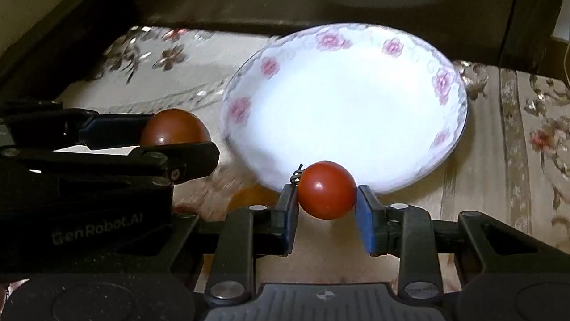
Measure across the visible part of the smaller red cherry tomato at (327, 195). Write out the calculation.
Real size ≈ 2.5 cm
Edges: (327, 161), (327, 220)
Size in pixels = 220 - 161 = 59 px
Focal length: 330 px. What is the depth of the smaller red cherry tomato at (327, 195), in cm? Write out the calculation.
Distance from the camera = focal length × real size / size in pixels = 330 × 2.5 / 59 = 14.0 cm
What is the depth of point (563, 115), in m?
0.240
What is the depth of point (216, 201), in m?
0.215
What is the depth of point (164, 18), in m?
0.375
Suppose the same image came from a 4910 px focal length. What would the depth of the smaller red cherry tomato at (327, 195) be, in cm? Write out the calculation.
Distance from the camera = focal length × real size / size in pixels = 4910 × 2.5 / 59 = 208.1 cm
